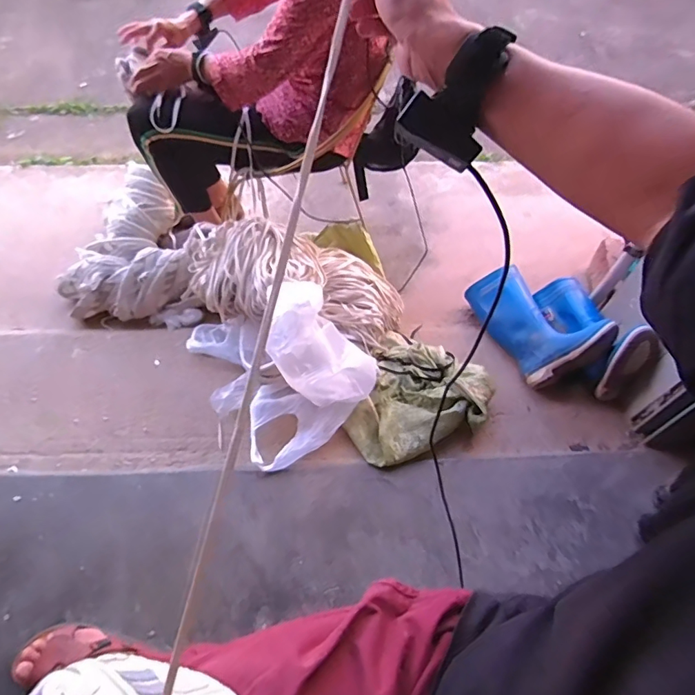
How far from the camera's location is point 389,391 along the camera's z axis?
3.544 ft

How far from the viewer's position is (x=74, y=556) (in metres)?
0.896

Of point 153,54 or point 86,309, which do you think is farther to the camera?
point 86,309

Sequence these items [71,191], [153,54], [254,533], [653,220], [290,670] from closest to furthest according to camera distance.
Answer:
1. [653,220]
2. [290,670]
3. [254,533]
4. [153,54]
5. [71,191]

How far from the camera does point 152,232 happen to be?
136.0cm

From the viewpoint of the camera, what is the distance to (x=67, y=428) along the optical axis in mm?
1055

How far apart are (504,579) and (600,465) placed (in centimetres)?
31.4

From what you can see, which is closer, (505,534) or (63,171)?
(505,534)

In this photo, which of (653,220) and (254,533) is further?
(254,533)

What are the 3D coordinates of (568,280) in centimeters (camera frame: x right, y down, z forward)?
(55.5, -16.7, 119.4)

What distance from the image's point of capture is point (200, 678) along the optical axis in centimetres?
44.1

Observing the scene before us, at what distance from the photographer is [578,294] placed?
117.2 centimetres

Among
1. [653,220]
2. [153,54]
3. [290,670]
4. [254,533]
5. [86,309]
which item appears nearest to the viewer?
[653,220]

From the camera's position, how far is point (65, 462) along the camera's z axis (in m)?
1.005

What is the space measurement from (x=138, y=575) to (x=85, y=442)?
32.2 centimetres

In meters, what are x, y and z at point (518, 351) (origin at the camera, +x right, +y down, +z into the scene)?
(0.411, 0.009, 1.140)

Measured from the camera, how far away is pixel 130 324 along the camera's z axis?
48.56 inches

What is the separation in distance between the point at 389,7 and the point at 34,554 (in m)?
1.039

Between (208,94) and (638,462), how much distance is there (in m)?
1.222

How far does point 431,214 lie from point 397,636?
1.297 metres

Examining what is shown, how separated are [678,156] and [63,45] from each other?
8.417 ft

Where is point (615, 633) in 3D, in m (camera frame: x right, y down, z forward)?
(0.147, 0.157, 0.261)

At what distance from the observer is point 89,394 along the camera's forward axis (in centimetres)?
110.9
